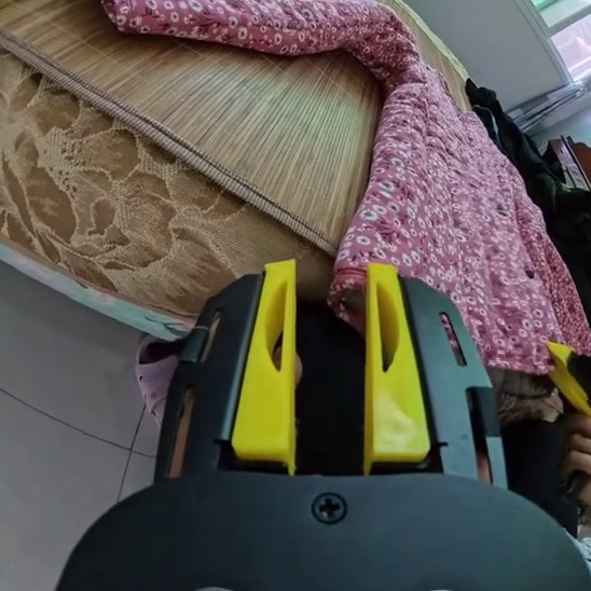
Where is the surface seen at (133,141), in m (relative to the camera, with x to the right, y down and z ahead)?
(-0.114, -0.102, 0.178)

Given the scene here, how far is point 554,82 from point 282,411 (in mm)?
3010

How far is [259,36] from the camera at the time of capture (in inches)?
9.51

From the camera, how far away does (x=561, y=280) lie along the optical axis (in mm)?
624

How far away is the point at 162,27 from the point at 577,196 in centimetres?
108.4

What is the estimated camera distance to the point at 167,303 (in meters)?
0.272

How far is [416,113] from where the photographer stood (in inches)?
13.28

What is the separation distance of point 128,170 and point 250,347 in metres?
0.177

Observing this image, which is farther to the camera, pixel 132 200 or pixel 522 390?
pixel 522 390

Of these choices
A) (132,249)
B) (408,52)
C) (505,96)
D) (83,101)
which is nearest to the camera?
(83,101)

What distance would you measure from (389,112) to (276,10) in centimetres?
19.2

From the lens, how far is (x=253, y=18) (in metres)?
0.226

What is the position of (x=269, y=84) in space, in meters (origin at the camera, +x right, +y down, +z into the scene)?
(-0.032, -0.212, 0.265)

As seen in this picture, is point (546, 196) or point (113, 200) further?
point (546, 196)

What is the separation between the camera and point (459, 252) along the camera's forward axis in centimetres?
32.4

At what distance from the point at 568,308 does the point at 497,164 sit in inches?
17.71

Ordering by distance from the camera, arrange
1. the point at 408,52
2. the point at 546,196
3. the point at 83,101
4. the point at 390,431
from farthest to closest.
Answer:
the point at 546,196, the point at 408,52, the point at 83,101, the point at 390,431

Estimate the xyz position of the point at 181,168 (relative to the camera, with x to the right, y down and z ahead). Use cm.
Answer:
(-8.1, -8.6, 19.5)

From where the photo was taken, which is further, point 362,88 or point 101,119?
point 362,88

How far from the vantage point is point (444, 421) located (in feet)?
0.214

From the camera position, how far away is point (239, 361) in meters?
0.083

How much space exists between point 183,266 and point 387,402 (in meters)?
0.207

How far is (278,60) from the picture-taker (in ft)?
0.941
